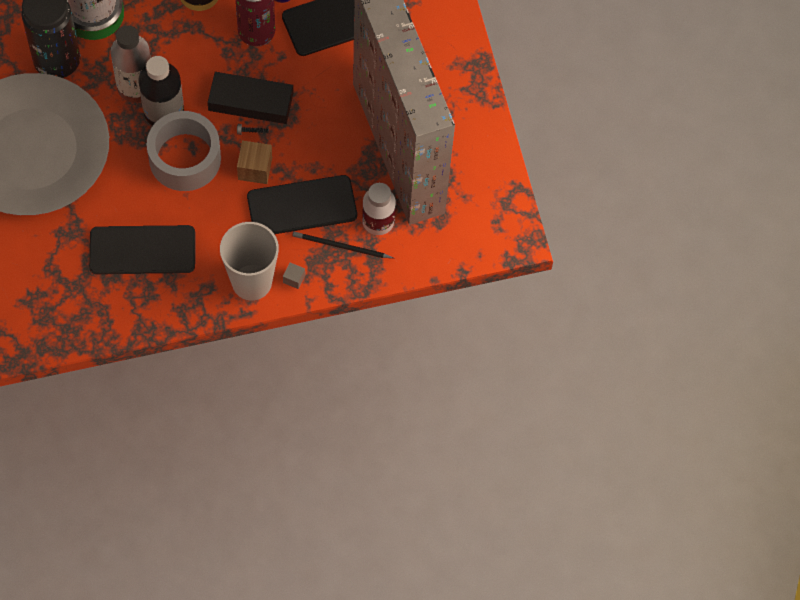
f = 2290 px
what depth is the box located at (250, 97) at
3.17m.
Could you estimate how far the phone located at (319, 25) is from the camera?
3.23m.
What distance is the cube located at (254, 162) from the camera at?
3.11m.
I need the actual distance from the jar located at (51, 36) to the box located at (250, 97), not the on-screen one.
0.29m.
